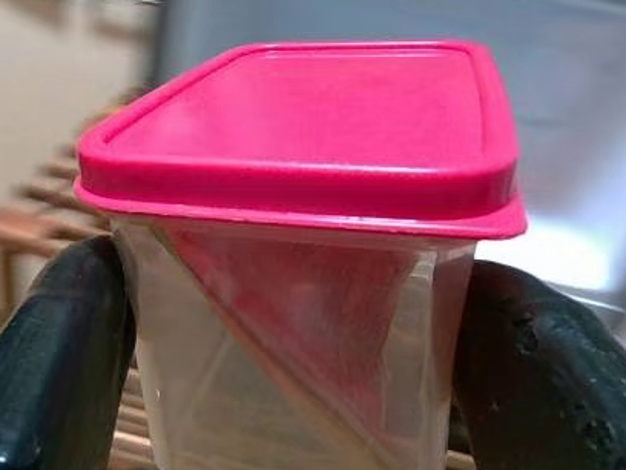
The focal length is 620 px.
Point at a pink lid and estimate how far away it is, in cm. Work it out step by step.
Location: (303, 137)
Opposite edges: (80, 139), (516, 139)
Apparent size = 516 - 80 = 436 px
Physical size ≈ 5.9 cm
Distance from the camera = focal length · physical size / apparent size = 620 · 5.9 / 436 = 8.4 cm
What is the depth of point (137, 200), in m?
0.08
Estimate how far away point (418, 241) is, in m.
0.07
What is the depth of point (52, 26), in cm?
86.8
